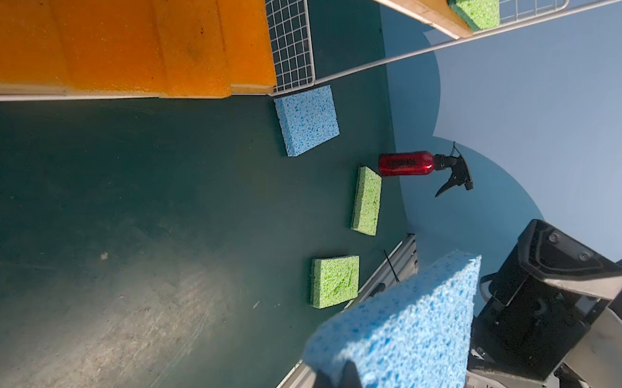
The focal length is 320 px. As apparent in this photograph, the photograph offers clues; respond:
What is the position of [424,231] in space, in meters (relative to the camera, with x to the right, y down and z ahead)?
(0.311, 0.099, 0.839)

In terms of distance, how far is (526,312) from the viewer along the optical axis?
234 millimetres

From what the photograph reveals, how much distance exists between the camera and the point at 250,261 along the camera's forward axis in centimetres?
41.0

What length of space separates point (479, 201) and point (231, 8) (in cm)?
65.9

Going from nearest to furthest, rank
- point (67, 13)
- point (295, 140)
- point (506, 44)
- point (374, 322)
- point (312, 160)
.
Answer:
point (374, 322)
point (67, 13)
point (295, 140)
point (312, 160)
point (506, 44)

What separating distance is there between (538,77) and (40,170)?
0.768 m

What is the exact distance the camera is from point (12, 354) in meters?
0.240

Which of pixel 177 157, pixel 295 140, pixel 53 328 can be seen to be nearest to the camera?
pixel 53 328

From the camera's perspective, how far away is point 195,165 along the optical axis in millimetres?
350

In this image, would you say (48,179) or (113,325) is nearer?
(48,179)

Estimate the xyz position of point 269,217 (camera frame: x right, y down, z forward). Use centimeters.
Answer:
(-5.5, 3.1, 43.5)

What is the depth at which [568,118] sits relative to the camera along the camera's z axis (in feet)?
1.933

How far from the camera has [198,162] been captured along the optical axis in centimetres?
35.3

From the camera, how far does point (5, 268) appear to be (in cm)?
23.8

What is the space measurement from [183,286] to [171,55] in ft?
0.690

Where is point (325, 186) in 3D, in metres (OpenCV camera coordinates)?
(0.027, -0.009, 0.536)

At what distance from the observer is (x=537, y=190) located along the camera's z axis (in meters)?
0.657

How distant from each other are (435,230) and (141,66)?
74.7 centimetres

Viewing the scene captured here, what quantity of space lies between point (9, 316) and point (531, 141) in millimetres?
808

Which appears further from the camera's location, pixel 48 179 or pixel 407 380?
pixel 48 179

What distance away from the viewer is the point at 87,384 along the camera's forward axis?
0.275 meters

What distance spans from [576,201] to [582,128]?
14.3 cm
